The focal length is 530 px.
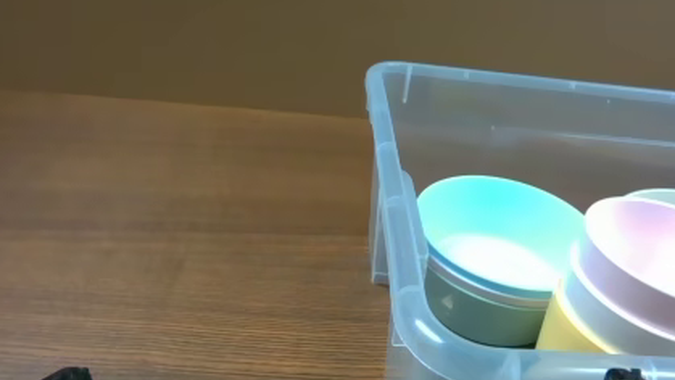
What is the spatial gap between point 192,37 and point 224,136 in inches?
4.66

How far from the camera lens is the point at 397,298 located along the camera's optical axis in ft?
0.565

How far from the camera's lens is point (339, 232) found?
0.420 m

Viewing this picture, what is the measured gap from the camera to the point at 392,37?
575mm

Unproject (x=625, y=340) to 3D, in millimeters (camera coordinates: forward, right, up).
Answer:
(208, 118, -62)

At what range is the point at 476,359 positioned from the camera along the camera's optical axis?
0.148 meters

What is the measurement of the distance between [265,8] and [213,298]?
1.114ft

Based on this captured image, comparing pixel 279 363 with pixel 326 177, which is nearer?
pixel 279 363

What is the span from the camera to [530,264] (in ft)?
1.197

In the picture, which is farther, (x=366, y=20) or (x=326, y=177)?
(x=366, y=20)

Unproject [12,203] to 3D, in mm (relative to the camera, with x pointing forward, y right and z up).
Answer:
(412, -254, -11)

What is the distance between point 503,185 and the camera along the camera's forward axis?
1.216 ft

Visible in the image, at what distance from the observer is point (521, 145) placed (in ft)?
1.312

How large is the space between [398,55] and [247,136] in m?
0.190

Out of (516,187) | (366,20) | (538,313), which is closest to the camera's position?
(538,313)

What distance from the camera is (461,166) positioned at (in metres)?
0.407

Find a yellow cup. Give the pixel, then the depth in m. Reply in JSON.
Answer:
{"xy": [563, 329], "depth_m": 0.235}

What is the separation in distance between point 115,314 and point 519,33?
48.7 centimetres
